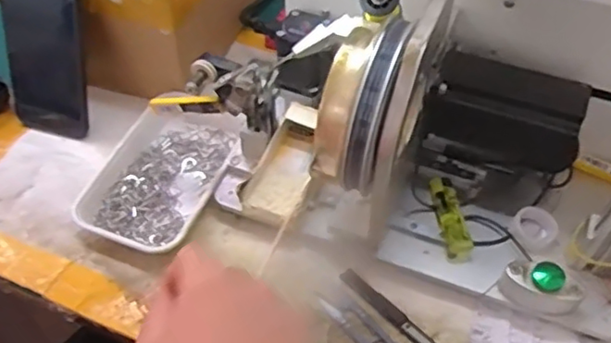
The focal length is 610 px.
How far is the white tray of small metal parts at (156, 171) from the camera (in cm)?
54.5
